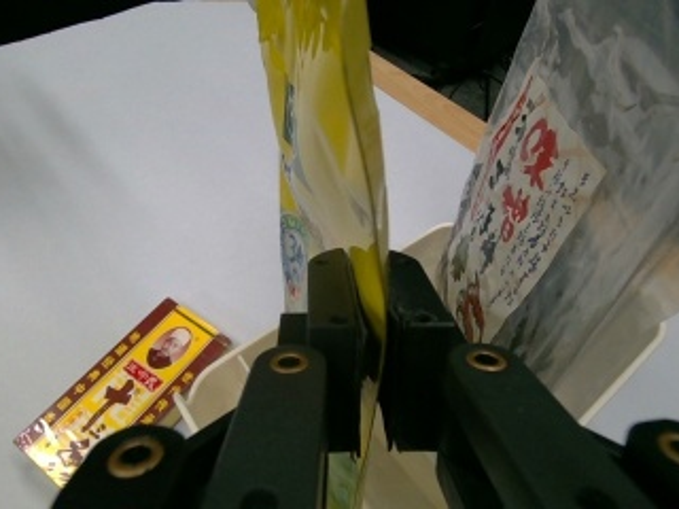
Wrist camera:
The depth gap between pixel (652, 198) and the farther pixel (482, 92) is 165.1 cm.
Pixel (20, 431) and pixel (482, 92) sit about 181.6 cm from each other.
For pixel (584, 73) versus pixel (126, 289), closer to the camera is pixel (584, 73).
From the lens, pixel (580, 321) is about 14.1 cm away.
